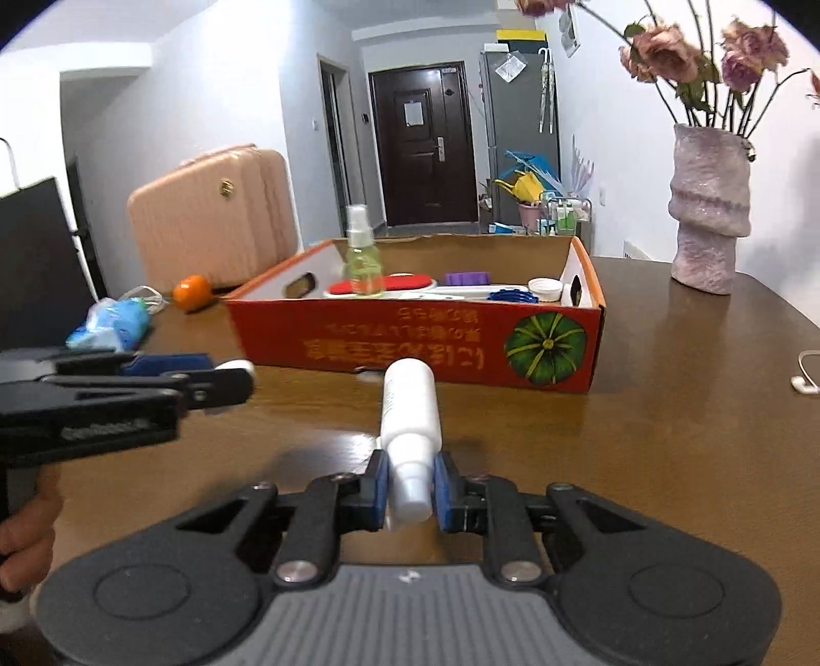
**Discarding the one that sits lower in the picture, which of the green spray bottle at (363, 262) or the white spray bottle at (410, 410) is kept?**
the green spray bottle

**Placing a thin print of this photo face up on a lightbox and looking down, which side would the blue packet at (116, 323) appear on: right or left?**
left

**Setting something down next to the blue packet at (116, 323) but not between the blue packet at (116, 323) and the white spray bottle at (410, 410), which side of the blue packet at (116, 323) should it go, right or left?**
left

